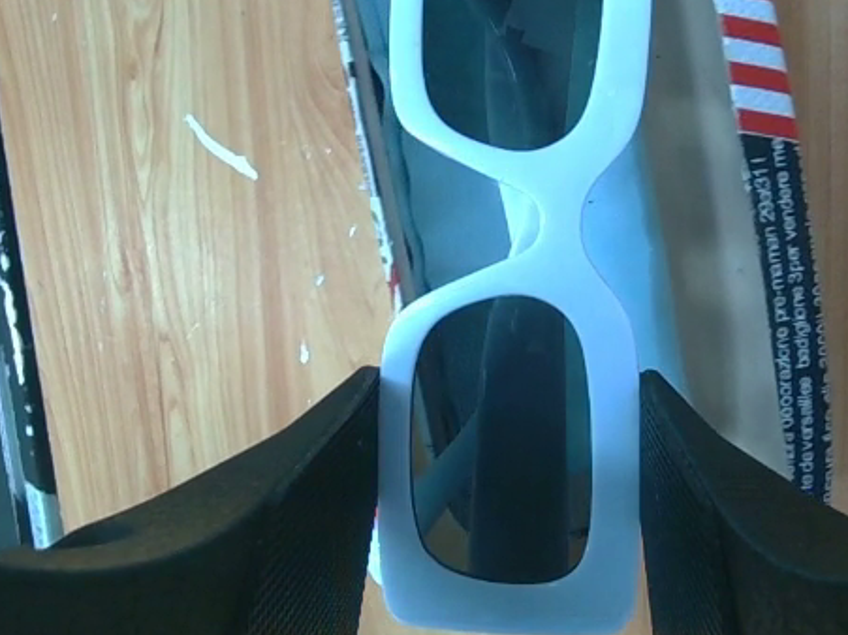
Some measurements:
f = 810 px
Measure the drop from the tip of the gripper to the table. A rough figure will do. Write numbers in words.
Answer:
seven centimetres
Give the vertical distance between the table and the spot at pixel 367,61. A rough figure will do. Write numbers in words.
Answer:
five centimetres
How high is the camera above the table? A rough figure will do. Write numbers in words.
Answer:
twenty centimetres
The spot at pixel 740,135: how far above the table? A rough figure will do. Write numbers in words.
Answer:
six centimetres
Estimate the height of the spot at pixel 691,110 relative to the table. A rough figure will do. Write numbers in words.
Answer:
five centimetres
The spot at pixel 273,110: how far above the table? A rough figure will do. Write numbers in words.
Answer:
zero centimetres
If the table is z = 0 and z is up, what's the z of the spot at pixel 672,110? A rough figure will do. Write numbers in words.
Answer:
five centimetres
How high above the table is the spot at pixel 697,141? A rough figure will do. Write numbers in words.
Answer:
five centimetres
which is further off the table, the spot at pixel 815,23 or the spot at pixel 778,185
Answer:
the spot at pixel 778,185
